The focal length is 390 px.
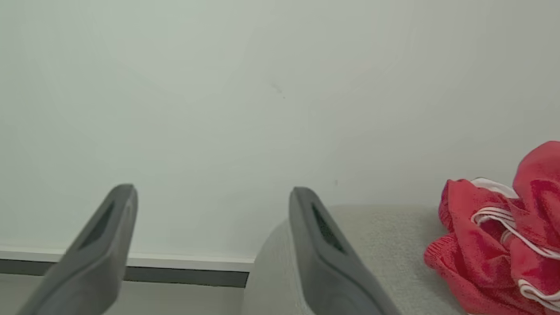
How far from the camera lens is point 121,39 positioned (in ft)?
1.981

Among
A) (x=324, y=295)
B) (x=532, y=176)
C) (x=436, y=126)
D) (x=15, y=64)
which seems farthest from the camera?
(x=436, y=126)

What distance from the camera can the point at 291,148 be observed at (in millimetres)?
709

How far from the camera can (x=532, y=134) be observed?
74.5cm

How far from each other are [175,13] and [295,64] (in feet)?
0.684

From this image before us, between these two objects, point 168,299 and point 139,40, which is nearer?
point 139,40

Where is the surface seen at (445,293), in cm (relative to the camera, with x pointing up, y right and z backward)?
(-11.3, 13.6, -33.9)

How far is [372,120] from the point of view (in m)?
0.704

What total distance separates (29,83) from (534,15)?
0.831 meters

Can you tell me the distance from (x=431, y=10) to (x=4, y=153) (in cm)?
78.1

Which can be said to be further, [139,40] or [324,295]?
[139,40]

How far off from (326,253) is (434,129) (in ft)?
2.268

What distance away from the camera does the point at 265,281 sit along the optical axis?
1.409 feet

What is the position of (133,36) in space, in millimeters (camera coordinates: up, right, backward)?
(198, -239, -604)

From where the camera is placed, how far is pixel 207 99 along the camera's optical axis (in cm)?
65.7

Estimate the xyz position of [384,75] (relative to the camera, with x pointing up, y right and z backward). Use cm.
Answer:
(13.5, 16.7, -67.4)

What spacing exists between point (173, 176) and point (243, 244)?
0.204 metres

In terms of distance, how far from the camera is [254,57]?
2.099 ft

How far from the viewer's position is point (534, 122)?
2.418ft

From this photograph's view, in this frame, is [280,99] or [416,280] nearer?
[416,280]

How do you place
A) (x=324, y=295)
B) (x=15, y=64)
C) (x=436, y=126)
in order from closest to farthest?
1. (x=324, y=295)
2. (x=15, y=64)
3. (x=436, y=126)

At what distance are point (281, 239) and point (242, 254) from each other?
0.354 metres

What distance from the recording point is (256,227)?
0.770 metres
